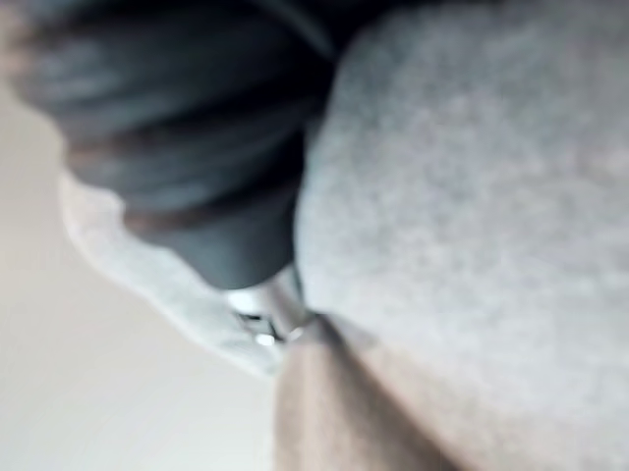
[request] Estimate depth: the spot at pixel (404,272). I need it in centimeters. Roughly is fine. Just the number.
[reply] 5
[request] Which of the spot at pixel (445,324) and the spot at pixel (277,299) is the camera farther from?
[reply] spot at pixel (277,299)
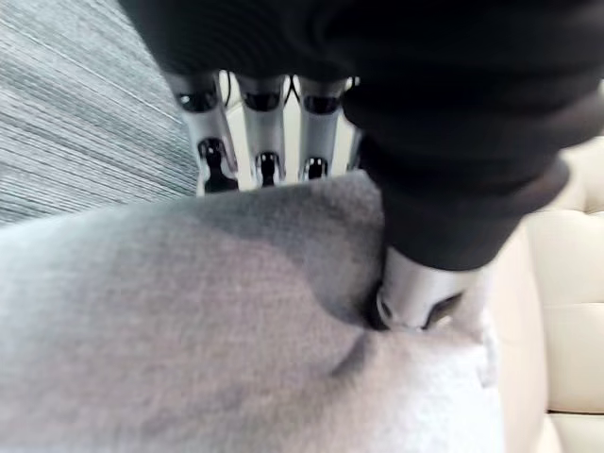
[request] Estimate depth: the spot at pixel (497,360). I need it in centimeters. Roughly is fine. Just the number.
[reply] 10
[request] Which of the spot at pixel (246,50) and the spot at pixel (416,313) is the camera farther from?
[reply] spot at pixel (416,313)
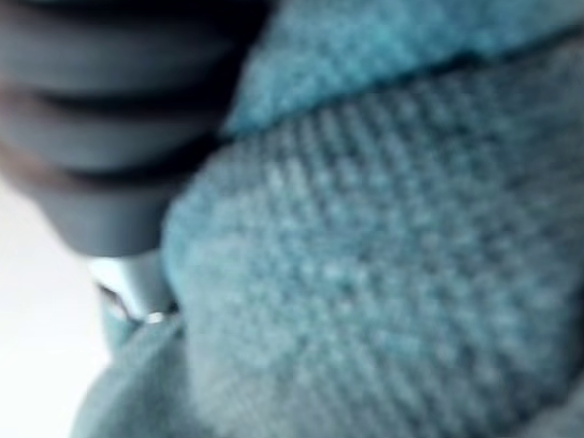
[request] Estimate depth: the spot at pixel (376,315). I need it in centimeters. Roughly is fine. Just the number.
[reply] 4
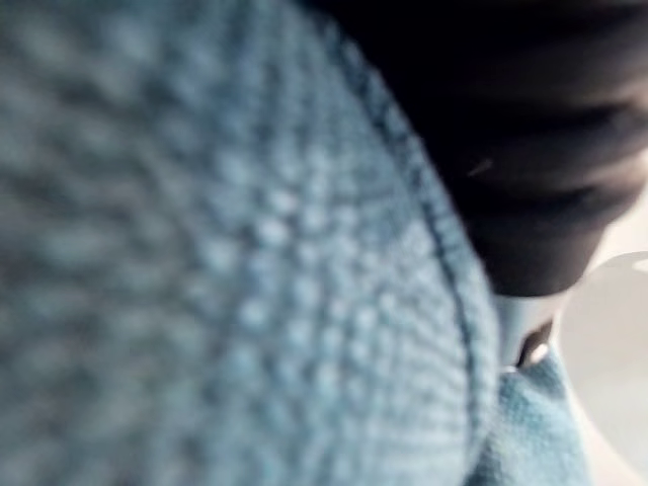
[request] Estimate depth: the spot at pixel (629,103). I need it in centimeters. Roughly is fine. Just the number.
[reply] 9
